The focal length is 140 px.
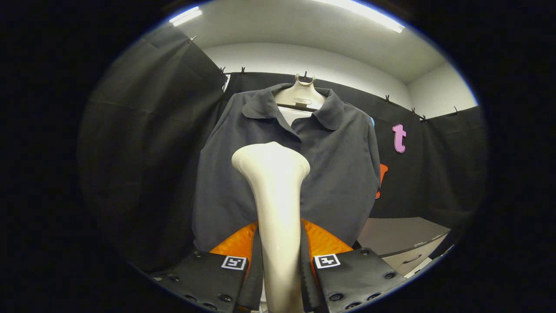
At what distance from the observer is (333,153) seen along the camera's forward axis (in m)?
0.310

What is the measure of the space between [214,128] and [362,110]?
1180mm

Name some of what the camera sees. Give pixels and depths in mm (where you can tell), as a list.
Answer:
- dark collared shirt (339, 174): 303 mm
- garment steamer (276, 204): 113 mm
- counter (402, 234)
- pale hanger (300, 95)

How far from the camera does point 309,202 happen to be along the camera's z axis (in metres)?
0.294

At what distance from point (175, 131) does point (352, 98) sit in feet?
4.527

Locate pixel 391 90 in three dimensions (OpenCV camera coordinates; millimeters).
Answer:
(1703, -1287, 1439)

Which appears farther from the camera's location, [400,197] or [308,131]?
[400,197]

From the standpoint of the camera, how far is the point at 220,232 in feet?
0.905

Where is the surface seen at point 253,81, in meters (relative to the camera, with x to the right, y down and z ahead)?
(-0.286, -0.915, 1.165)

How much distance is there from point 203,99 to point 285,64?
145.8 centimetres

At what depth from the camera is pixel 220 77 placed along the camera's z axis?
41.48 inches

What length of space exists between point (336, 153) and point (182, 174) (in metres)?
0.905

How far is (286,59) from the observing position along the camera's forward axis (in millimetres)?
1605

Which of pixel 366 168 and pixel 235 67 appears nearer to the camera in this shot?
pixel 366 168

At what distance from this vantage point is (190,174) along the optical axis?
33.14 inches

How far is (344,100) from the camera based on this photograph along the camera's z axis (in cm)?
103.4

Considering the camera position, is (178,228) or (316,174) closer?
(316,174)

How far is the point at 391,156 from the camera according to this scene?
3.128ft
